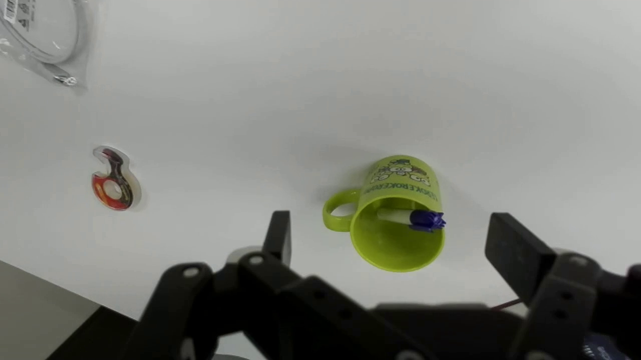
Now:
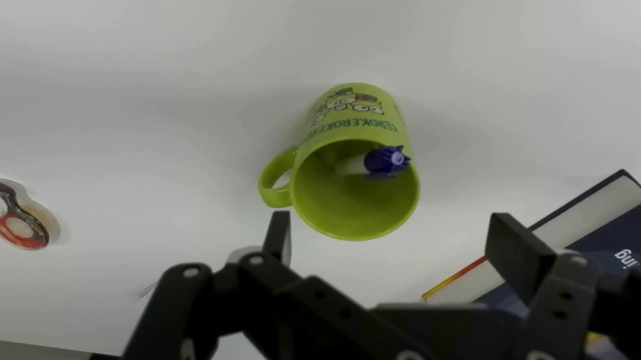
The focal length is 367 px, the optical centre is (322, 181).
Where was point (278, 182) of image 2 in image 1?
[336, 211]
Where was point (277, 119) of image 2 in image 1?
[345, 165]
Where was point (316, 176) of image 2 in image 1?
[366, 216]
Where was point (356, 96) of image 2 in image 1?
[412, 167]
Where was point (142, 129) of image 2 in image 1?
[242, 144]
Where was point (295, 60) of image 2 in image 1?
[374, 129]
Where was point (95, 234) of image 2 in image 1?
[167, 211]
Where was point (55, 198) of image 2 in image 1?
[150, 175]
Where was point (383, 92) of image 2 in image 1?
[430, 169]
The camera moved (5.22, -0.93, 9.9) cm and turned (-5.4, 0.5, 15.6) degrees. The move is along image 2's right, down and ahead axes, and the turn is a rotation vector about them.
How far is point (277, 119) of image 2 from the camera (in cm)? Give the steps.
Match in image 1: (345, 165)
Lens distortion: small
Without the rotation = (345, 165) rotated by (5.4, -0.5, -15.6) degrees = (332, 125)
Parallax in x = 332 - 277 = 55 px
Pixels from centre = 332 - 322 = 10 px
Depth = (focal length * move right - pixels from centre * move ahead) / parallax = (367 * 5.22 - 10 * 9.9) / 55 = (1915.74 - 99) / 55 = 1816.74 / 55 = 33.0 cm
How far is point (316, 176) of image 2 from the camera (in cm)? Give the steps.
Match in image 1: (366, 216)
Lens distortion: small
Without the rotation = (366, 216) rotated by (5.4, -0.5, -15.6) degrees = (366, 169)
Parallax in x = 366 - 316 = 50 px
Pixels from centre = 366 - 322 = 44 px
Depth = (focal length * move right - pixels from centre * move ahead) / parallax = (367 * 5.22 - 44 * 9.9) / 50 = (1915.74 - 435.6) / 50 = 1480.14 / 50 = 29.6 cm
